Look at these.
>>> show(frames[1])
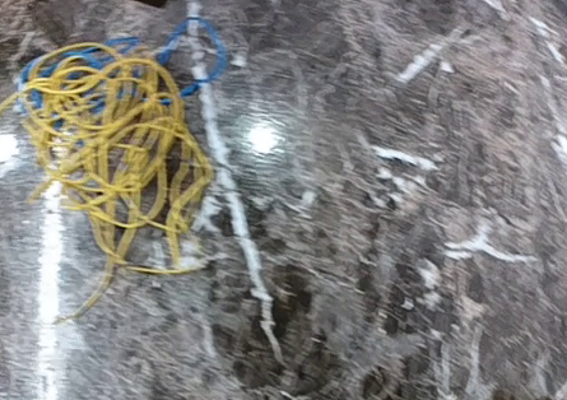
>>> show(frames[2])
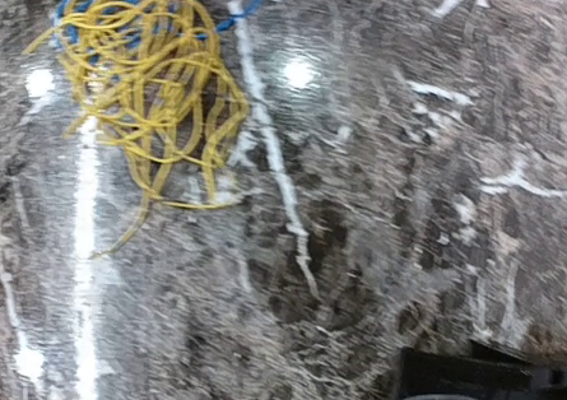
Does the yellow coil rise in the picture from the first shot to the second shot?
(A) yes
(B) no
A
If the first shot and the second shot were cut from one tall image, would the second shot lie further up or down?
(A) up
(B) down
B
